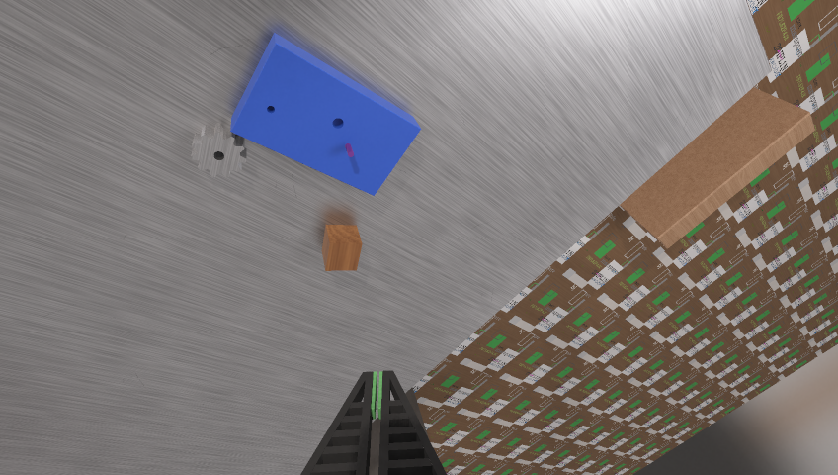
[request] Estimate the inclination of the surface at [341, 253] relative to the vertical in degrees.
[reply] 90 deg.
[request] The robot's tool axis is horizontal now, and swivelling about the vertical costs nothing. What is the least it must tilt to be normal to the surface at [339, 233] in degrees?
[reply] 0 deg.
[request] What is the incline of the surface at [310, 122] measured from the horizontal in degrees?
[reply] 0 deg.
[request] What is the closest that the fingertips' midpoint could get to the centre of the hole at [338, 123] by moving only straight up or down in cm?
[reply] 2 cm.
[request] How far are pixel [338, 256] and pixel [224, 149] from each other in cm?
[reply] 13 cm.
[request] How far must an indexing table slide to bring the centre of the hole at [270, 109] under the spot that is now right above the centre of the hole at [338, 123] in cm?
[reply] 5 cm.
